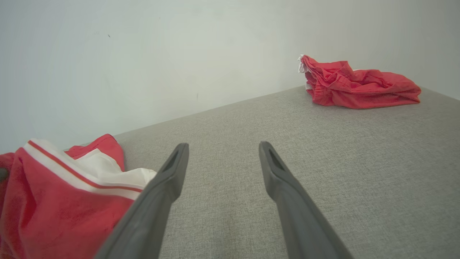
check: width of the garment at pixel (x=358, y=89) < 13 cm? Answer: yep
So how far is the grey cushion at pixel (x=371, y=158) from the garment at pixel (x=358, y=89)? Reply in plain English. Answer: Around 11.9 cm, point to point.
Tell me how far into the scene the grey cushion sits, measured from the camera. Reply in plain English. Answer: Approximately 19.3 cm.
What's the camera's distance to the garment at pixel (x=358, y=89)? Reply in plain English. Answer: Estimated at 25.5 cm.
